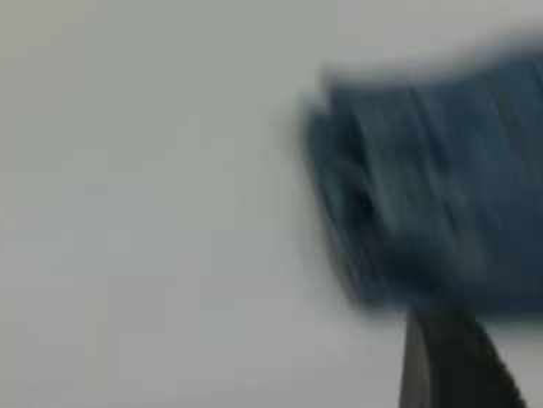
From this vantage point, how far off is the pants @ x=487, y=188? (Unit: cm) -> roughly 54.5 centimeters
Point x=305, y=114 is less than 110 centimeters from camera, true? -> yes
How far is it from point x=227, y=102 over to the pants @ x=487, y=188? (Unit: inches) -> roughly 7.6 inches
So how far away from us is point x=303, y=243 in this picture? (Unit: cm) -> roughly 55.6 centimeters
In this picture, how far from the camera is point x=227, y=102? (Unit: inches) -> roughly 24.7 inches
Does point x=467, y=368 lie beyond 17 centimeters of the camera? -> no
